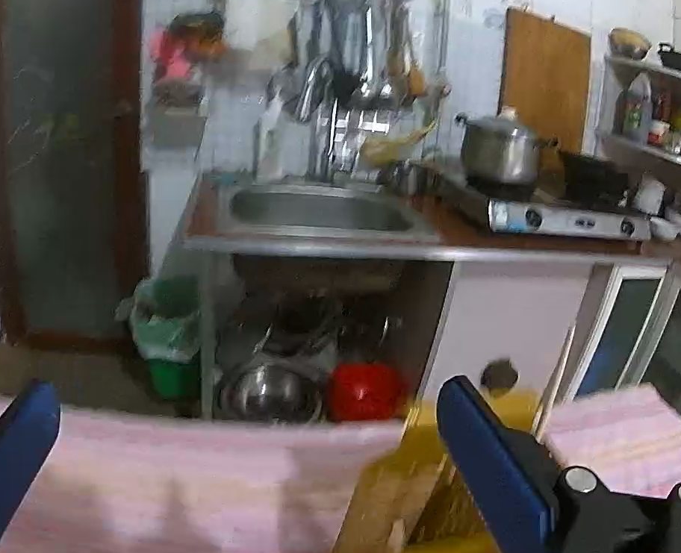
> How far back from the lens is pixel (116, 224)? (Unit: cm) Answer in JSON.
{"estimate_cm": 141}
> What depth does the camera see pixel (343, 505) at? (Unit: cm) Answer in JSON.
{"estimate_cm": 37}
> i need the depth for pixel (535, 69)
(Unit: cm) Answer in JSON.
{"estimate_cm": 147}
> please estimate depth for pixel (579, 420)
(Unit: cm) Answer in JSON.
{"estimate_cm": 50}
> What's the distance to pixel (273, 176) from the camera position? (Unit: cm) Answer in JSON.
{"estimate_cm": 139}
